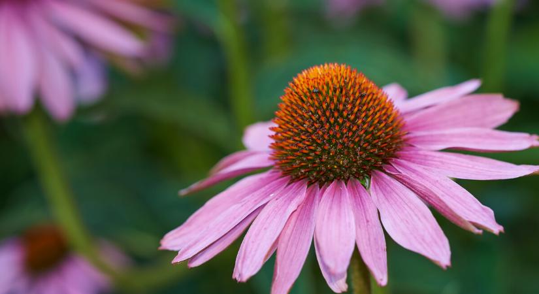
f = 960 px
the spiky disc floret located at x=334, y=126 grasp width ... 1.3 inches.
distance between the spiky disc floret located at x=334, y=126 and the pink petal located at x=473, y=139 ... 1.3 inches.
